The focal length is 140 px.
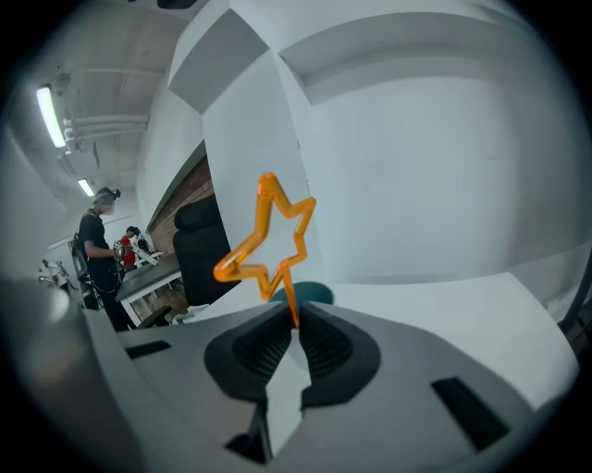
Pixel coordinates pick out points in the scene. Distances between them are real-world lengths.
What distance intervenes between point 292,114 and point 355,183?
0.891 feet

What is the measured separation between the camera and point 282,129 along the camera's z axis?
0.964 feet

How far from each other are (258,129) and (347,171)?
0.966 feet

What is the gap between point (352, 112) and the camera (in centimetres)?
33.8

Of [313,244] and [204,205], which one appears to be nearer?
[313,244]

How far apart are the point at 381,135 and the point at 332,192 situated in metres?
0.240

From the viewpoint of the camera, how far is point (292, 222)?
1.180ft

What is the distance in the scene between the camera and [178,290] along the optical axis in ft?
6.534

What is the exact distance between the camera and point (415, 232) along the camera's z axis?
0.362 m

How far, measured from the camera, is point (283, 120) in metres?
0.285

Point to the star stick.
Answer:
(279, 274)

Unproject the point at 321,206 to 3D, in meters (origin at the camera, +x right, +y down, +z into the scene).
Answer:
(0.065, -0.076, 0.362)

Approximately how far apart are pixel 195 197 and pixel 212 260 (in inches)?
24.23

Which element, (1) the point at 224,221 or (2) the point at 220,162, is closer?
(2) the point at 220,162

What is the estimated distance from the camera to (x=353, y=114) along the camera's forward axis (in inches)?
13.36

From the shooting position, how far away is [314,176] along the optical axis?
0.344 m

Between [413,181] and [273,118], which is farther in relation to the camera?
[413,181]

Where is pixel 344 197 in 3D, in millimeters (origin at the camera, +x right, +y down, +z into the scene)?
(159, -126, 442)
